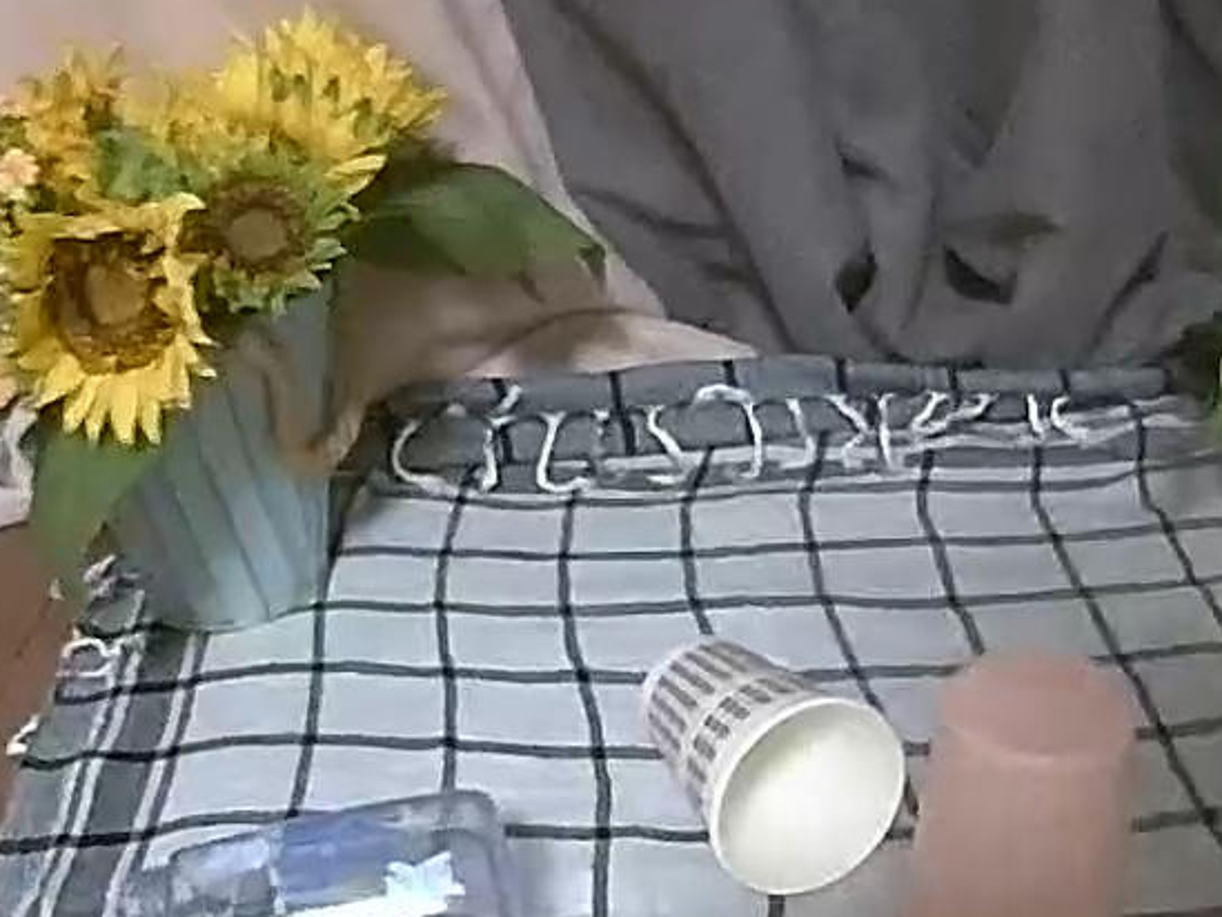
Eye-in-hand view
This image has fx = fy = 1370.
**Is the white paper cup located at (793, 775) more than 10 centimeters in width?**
No.

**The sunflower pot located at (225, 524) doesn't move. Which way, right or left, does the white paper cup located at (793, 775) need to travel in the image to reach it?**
Left.

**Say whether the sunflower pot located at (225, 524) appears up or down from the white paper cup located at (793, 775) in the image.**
Up.

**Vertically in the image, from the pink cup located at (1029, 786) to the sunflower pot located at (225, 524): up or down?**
Up.

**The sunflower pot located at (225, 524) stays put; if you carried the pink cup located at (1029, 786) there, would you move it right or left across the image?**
Left.

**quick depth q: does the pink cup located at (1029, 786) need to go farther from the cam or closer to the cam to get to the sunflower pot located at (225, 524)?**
Farther.

